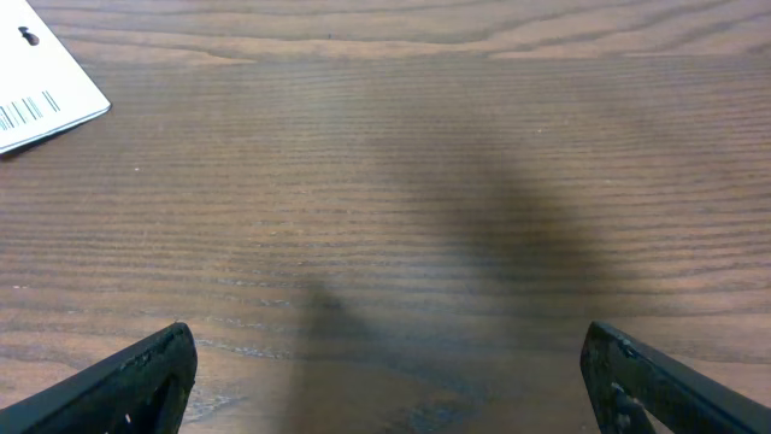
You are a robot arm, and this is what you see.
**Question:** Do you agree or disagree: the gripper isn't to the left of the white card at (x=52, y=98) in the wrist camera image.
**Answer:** agree

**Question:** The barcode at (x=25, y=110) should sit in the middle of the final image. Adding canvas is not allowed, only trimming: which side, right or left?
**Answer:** right

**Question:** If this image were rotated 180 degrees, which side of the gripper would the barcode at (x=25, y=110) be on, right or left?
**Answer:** right

